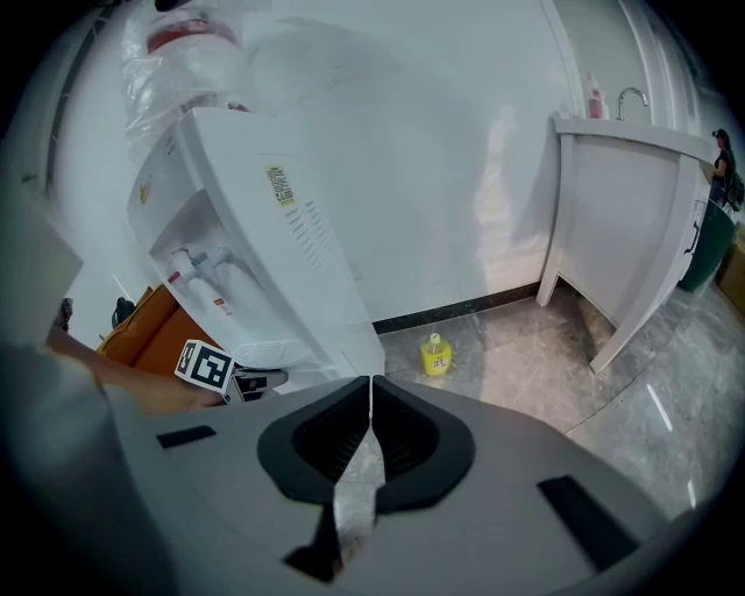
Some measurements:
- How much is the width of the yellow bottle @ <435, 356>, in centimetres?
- 9.6 cm.
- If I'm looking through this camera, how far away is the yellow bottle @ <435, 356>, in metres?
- 0.521 m.
